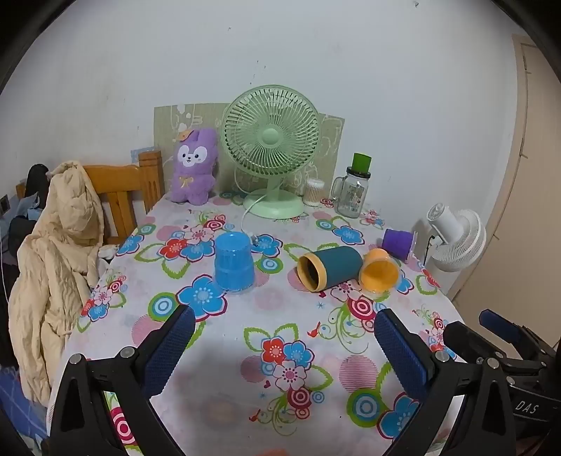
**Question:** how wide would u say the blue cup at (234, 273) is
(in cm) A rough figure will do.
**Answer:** ~6 cm

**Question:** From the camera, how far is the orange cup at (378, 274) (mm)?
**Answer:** ~365 mm

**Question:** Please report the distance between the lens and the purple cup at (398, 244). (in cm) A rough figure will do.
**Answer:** ~45 cm

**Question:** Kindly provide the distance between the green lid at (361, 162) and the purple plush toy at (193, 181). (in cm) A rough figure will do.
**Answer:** ~47 cm

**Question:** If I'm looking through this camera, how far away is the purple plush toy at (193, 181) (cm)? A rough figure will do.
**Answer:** ~54 cm

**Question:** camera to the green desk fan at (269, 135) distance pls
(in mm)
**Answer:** ~397 mm

